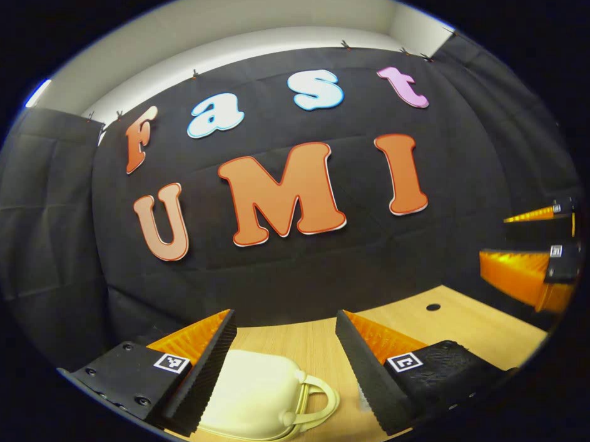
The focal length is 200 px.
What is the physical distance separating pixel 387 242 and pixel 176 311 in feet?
2.996

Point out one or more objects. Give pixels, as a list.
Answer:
- cream suitcase [254,397]
- wooden table [467,322]

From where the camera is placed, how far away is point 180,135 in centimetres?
63.1

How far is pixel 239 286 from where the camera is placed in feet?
2.166

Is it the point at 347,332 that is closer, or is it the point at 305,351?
the point at 347,332

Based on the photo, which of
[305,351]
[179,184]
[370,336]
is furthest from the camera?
[179,184]

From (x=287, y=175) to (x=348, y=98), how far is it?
426 millimetres

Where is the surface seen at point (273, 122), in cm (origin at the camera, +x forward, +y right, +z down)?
(62.5, -7.3, -39.7)

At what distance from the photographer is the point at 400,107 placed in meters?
0.582

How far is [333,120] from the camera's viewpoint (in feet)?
1.994

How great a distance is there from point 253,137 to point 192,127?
265 millimetres

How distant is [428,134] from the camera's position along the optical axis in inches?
22.37

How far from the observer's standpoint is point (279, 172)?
0.621 meters

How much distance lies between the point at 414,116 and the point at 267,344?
43.16 inches

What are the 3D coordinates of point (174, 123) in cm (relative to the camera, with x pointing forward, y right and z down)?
(62.8, -49.4, -46.8)

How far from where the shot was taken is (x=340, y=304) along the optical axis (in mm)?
645

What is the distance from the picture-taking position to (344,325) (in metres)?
0.121

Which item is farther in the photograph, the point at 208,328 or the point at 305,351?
the point at 305,351
